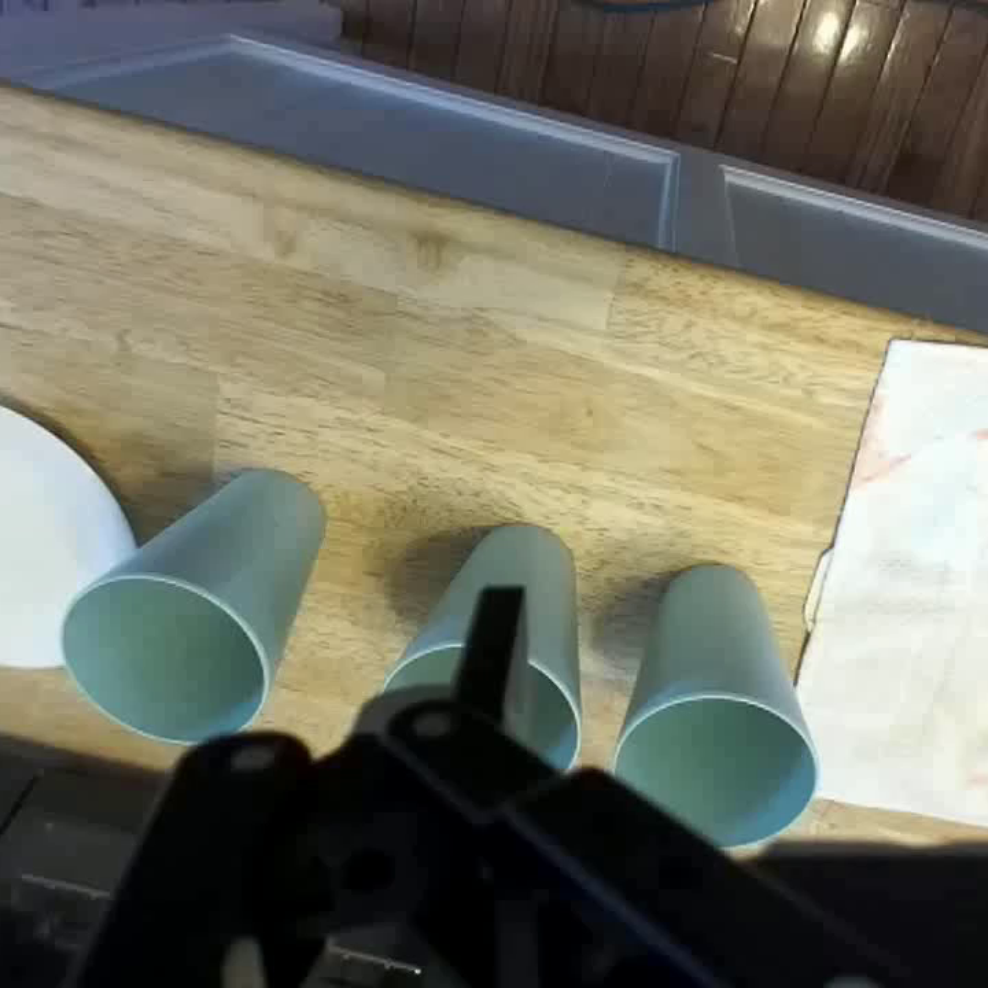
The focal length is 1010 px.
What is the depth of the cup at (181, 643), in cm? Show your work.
True size ≈ 12.3 cm
Opposite edges: (98, 706), (320, 541)
Size in pixels = √((320 - 98)² + (706 - 541)²) = 277 px
Depth = focal length · true size / size in pixels = 1010 · 12.3 / 277 = 44.8 cm
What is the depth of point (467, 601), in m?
0.45
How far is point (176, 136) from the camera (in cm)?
45.1
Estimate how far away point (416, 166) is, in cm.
50.2
